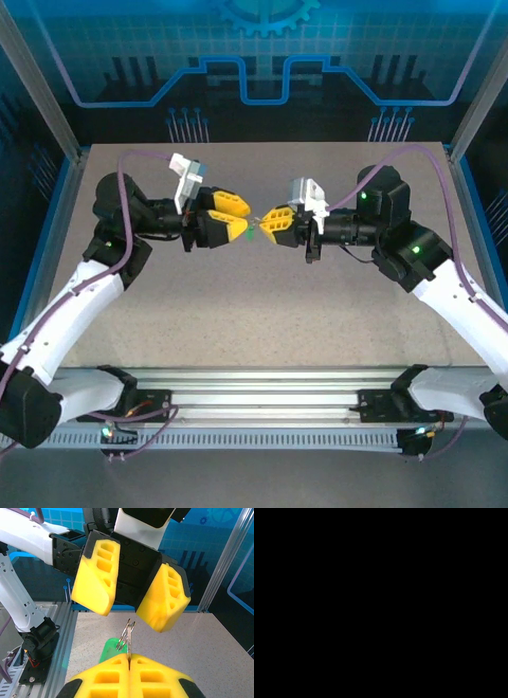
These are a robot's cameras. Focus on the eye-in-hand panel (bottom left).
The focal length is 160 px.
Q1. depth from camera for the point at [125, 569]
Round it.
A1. approx. 0.16 meters

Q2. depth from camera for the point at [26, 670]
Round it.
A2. approx. 0.46 meters

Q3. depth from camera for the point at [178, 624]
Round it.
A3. approx. 0.74 meters

